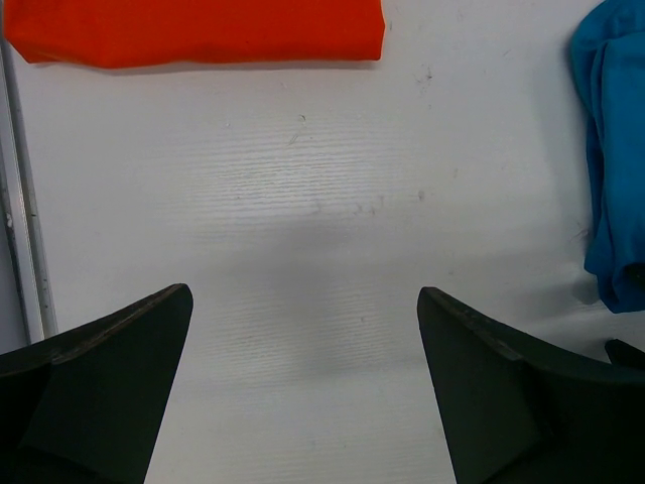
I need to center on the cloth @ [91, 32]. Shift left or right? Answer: Pretty sure it's left.
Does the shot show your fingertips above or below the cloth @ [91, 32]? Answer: The fingertips appear below the cloth @ [91, 32] in the shot.
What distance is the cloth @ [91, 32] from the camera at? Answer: 0.250m from the camera.
